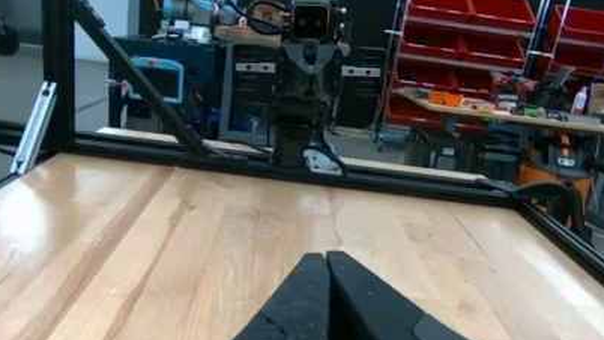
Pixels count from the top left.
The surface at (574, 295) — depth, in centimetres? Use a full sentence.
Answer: Seen from the camera, the surface at (574, 295) lies at a depth of 53.5 cm.
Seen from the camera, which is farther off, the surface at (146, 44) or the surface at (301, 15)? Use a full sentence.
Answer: Depth comparison of the surface at (146, 44) and the surface at (301, 15): the farther is the surface at (146, 44).
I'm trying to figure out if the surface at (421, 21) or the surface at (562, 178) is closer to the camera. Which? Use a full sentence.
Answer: Comparing how far the surface at (421, 21) and the surface at (562, 178) are from the camera, the nearer is the surface at (562, 178).
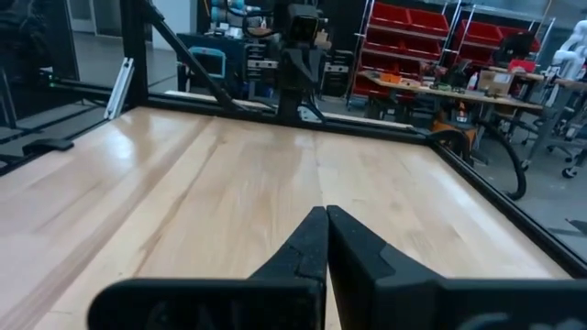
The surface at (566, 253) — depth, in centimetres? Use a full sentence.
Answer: Seen from the camera, the surface at (566, 253) lies at a depth of 37.9 cm.
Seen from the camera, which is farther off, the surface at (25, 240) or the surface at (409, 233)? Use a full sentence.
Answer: Depth comparison of the surface at (25, 240) and the surface at (409, 233): the farther is the surface at (409, 233).
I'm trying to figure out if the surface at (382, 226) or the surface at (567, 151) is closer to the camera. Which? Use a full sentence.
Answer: Comparing how far the surface at (382, 226) and the surface at (567, 151) are from the camera, the nearer is the surface at (382, 226).
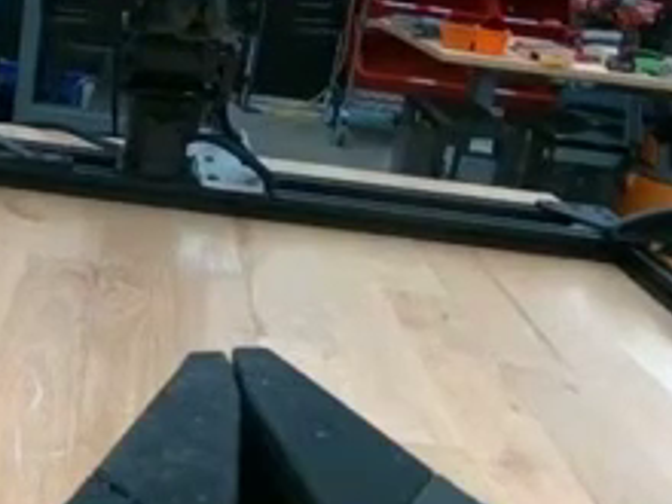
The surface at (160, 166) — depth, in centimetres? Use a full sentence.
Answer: Seen from the camera, the surface at (160, 166) lies at a depth of 74.9 cm.
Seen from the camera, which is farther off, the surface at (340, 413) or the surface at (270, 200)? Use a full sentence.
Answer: Depth comparison of the surface at (340, 413) and the surface at (270, 200): the farther is the surface at (270, 200).
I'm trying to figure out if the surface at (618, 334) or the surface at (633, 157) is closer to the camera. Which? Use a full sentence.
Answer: Comparing how far the surface at (618, 334) and the surface at (633, 157) are from the camera, the nearer is the surface at (618, 334).
